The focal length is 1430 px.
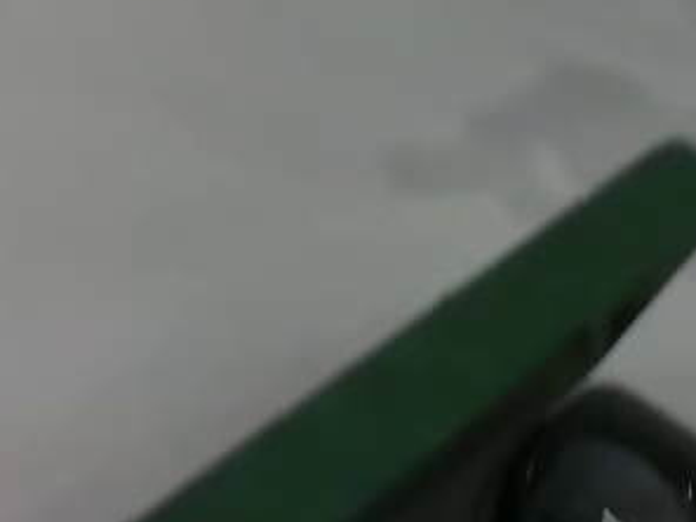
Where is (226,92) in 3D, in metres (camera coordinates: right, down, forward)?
(-0.032, -0.044, 0.379)

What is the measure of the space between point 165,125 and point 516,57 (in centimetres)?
10.9

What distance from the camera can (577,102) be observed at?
40.0 cm

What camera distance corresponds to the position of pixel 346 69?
1.298 ft

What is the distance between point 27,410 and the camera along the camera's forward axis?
28.6cm

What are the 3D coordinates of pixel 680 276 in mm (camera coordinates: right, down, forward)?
(82, 4, 349)

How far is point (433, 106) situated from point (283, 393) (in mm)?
119

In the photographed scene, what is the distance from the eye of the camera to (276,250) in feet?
1.10

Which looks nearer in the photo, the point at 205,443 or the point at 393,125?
the point at 205,443

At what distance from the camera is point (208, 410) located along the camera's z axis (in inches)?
11.51

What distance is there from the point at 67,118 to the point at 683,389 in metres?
0.16

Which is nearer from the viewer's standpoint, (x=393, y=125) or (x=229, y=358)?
(x=229, y=358)

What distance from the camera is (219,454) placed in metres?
0.28

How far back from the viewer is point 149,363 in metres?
0.30

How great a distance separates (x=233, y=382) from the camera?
0.984 ft

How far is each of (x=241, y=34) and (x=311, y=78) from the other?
2.6 cm

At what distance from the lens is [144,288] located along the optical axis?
318 mm

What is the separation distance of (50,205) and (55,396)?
60 mm

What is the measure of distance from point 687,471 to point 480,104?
0.469ft

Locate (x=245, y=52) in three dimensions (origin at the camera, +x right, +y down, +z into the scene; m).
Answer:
(-0.028, -0.057, 0.393)

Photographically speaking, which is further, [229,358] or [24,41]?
[24,41]
